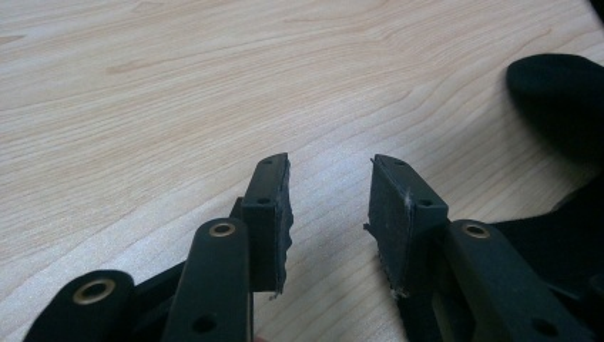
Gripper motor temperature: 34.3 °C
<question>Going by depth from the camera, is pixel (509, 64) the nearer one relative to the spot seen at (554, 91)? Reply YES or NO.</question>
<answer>NO</answer>
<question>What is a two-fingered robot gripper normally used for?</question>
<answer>It is used for grasping, holding and moving objects.</answer>
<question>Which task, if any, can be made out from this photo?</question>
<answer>No clear task visible</answer>
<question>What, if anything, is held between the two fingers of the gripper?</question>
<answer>Nothing is held between the gripper's fingers.</answer>
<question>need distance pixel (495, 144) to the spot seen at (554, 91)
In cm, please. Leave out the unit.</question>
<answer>5.1</answer>
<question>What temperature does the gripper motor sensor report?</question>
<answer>The gripper motor sensor reports 34.3 °C.</answer>
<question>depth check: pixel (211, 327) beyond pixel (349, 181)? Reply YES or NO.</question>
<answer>NO</answer>
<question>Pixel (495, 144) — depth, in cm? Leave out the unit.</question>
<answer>16.9</answer>
